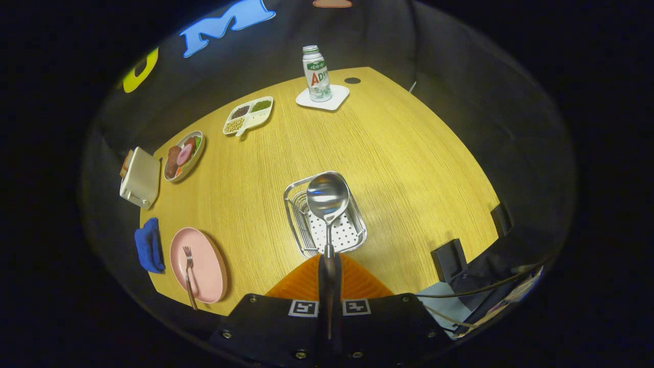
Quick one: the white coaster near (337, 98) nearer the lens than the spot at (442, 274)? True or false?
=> False.
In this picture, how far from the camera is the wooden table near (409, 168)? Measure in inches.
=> 11.7 in.
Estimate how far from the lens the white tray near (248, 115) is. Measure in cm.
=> 40.6 cm.
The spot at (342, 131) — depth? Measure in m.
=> 0.351 m.
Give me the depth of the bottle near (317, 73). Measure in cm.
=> 30.9 cm.
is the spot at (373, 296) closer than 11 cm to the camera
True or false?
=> True.
